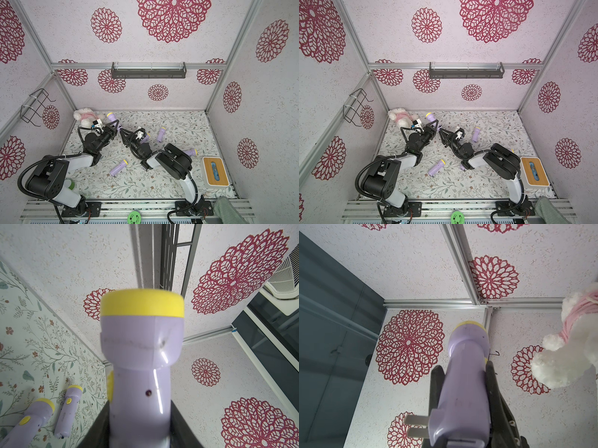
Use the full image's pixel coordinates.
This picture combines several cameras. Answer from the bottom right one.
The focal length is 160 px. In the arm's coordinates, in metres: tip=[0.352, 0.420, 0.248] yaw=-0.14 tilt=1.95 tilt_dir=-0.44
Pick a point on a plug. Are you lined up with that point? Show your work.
Plug: pixel (420, 420)
Going straight down, the gripper lands at: (470, 445)
Error right in the picture ≈ -0.002 m
Error up in the picture ≈ -0.007 m (measured in the arm's xy plane; from this camera angle, the point appears above the landing spot)
Picture right, in the arm's axes = (cos(yaw), sin(yaw)) = (cos(-0.14), sin(-0.14)) = (0.990, -0.140)
Picture up, in the arm's axes = (-sin(yaw), cos(yaw)) = (0.140, 0.990)
Move = error right × picture right + error up × picture up = -0.002 × (0.990, -0.140) + (-0.007) × (0.140, 0.990) = (-0.003, -0.007) m
New position = tip + move = (0.352, 0.420) + (-0.003, -0.007) = (0.349, 0.413) m
Length of the move = √((-0.003)² + (-0.007)²) = 0.008 m
Lined up (within 0.02 m)? 0.008 < 0.02, so yes
